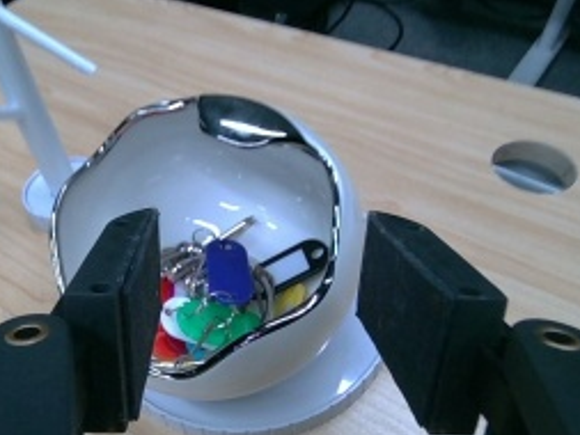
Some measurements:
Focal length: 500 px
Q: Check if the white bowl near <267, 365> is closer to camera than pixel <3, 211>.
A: yep
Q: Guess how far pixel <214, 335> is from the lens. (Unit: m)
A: 0.223 m
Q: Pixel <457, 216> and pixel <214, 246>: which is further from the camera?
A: pixel <457, 216>
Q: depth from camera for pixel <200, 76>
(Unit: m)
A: 0.424 m
